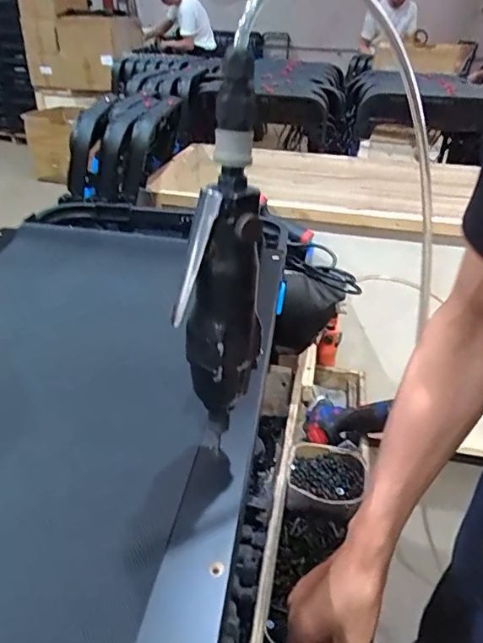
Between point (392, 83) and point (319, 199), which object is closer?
point (319, 199)

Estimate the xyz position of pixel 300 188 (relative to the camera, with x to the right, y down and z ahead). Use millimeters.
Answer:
(212, -480, 1740)

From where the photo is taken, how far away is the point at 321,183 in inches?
70.38

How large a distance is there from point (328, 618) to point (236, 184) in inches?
15.35

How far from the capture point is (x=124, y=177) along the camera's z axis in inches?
45.08

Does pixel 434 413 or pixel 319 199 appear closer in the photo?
pixel 434 413

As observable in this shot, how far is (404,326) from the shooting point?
131.2 cm

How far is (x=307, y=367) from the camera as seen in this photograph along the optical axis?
1014 mm

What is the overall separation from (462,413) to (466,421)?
0.010 metres

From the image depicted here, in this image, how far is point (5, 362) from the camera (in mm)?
522

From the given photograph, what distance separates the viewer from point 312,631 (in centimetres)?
43.8

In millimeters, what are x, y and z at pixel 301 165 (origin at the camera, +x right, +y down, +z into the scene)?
(220, -568, 1756)

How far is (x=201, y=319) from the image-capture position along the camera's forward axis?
0.345 meters

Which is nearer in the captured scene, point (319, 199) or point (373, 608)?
point (373, 608)

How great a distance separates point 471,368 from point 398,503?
14.0 centimetres

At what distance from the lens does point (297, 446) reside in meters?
0.790

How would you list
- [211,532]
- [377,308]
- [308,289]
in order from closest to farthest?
[211,532]
[308,289]
[377,308]

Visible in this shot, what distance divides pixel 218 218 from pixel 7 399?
298 mm

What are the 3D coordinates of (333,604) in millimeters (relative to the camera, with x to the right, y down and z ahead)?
(84, 258, 438)

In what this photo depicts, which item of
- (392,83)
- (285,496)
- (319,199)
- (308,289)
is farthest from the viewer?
(392,83)

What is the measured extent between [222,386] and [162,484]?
105 millimetres

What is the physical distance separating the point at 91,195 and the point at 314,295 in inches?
28.84

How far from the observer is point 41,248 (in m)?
0.723
